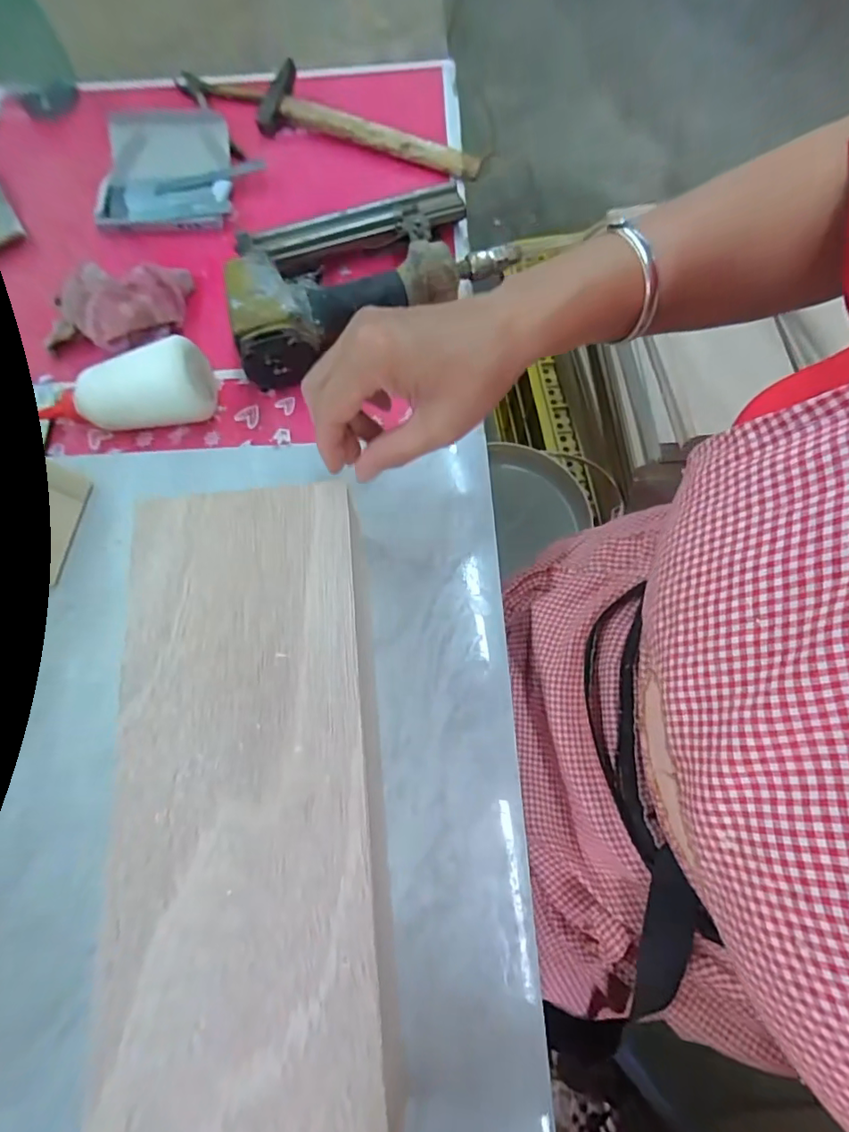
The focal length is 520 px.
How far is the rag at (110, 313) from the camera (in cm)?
46.7
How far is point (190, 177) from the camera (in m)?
0.510
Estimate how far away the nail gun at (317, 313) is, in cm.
46.2
